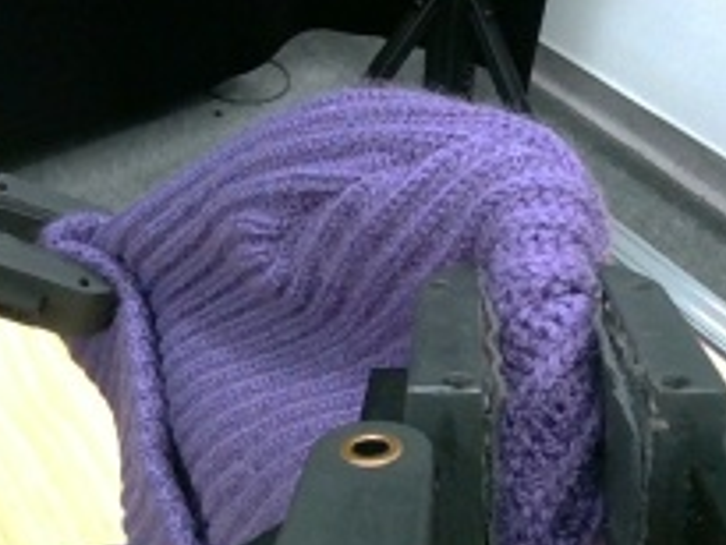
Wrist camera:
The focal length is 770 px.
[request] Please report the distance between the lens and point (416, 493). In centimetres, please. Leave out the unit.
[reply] 6.3
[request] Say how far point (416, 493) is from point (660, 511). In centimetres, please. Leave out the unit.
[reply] 2.8
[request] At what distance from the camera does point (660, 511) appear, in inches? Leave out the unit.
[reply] 2.9
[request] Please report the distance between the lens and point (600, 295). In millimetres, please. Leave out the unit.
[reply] 101
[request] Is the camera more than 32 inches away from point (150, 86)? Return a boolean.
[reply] True
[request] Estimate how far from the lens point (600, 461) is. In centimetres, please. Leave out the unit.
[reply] 8.8
